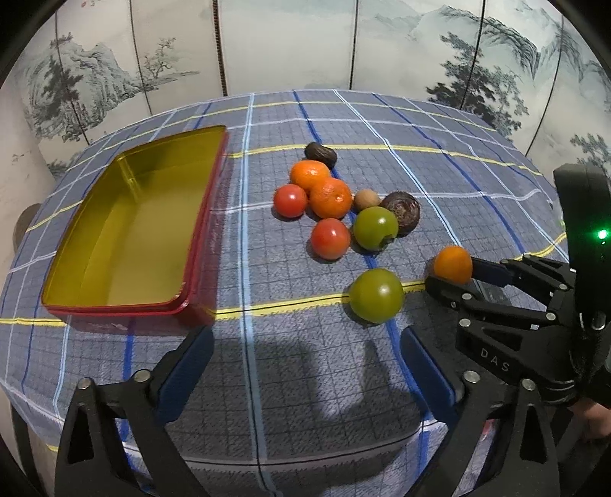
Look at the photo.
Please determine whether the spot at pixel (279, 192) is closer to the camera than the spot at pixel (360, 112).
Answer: Yes
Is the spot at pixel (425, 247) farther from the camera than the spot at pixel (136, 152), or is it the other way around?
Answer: spot at pixel (136, 152)
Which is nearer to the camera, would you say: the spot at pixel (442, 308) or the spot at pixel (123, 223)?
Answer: spot at pixel (442, 308)
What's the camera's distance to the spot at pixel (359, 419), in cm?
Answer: 11.5
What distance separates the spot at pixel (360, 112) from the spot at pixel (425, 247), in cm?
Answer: 33.6
